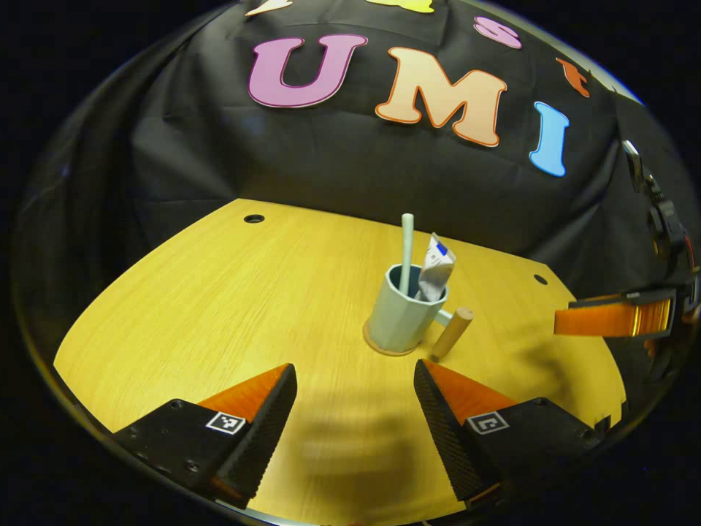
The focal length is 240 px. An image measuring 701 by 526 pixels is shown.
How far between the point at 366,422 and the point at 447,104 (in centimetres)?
72.2

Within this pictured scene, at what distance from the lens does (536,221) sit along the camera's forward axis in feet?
1.914

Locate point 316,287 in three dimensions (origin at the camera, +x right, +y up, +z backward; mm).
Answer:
(-55, -44, -370)

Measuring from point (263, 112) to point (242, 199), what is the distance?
31.5 centimetres

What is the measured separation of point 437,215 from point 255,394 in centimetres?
64.5

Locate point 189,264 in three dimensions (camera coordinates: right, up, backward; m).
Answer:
(-0.291, -0.001, -0.351)

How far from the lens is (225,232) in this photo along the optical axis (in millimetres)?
467

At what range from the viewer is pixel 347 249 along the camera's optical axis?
49.5 centimetres

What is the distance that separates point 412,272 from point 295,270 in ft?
0.695

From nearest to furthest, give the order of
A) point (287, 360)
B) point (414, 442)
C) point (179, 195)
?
1. point (414, 442)
2. point (287, 360)
3. point (179, 195)

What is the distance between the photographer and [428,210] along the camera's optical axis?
0.615 meters

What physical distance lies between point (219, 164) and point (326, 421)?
70.7 cm

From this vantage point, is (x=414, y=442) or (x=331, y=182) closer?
(x=414, y=442)

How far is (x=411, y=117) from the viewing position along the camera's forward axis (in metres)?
0.460

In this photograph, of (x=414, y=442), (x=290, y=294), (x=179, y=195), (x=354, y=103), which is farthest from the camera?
(x=179, y=195)

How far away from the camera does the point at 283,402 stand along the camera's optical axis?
102 mm

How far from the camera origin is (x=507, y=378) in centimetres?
24.1

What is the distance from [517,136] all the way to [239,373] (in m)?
0.836

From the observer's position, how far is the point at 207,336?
0.800ft

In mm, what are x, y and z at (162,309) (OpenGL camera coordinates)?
(-277, -73, -255)

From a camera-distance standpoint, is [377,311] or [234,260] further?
[234,260]

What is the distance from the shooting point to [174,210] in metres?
0.557

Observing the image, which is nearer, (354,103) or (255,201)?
(354,103)
